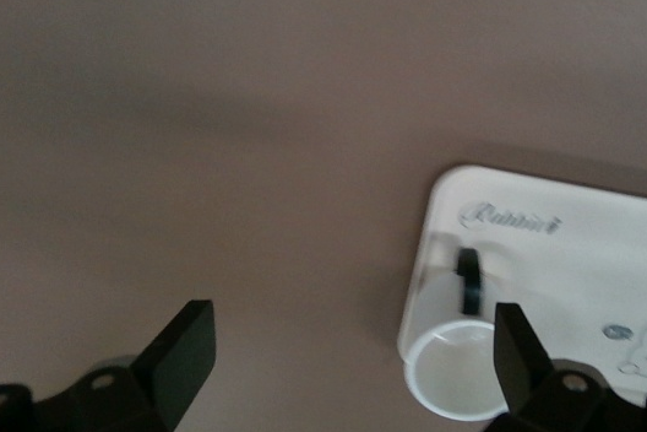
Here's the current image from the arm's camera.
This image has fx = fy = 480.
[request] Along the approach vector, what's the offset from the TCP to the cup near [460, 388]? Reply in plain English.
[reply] Approximately 8.7 inches.
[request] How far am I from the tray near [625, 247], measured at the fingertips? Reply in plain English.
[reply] Roughly 13.5 inches.
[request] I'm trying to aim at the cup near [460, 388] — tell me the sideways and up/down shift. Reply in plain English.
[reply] 2.9 inches right and 6.3 inches down should do it.
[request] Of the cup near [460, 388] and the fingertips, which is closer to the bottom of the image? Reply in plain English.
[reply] The cup near [460, 388] is nearer the bottom of the image than the fingertips.
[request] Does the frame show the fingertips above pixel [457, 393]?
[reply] Yes.
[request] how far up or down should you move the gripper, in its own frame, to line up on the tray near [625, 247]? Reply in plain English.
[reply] For the arm to point straight at the tray near [625, 247], its up/down shift in gripper coordinates is 1.9 inches down.
